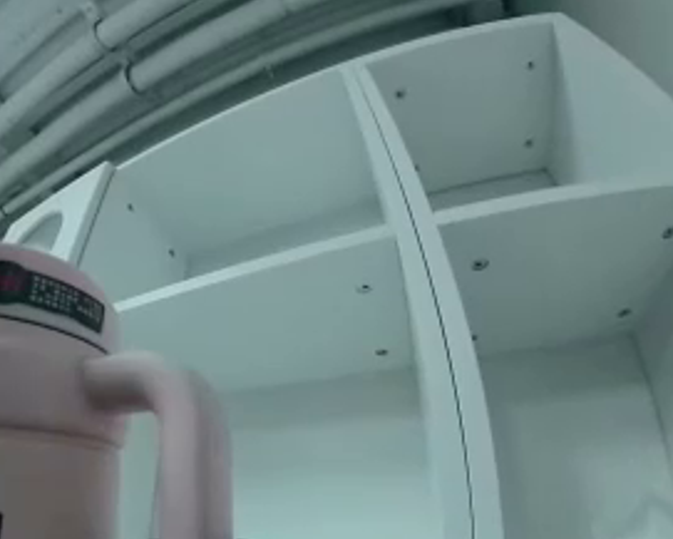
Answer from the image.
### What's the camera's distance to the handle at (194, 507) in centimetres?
7.5

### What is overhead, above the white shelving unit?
Several long pipes run above the white shelving unit.

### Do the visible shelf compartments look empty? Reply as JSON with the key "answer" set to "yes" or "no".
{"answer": "yes"}

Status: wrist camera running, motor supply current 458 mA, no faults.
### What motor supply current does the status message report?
458 mA

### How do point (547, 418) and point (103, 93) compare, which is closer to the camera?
point (547, 418)

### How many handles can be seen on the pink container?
One handle

